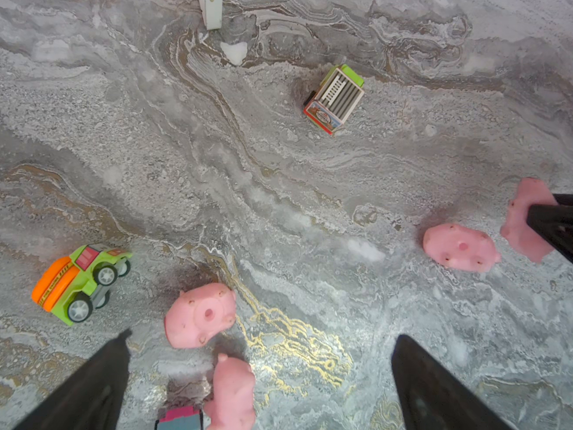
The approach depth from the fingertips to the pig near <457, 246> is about 11.4 cm.
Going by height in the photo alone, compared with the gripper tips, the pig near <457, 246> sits higher.
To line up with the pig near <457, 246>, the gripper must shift right.
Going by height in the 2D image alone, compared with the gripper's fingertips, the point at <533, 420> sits lower.
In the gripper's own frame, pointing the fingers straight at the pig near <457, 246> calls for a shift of 14.8 cm right and 5.0 cm down.
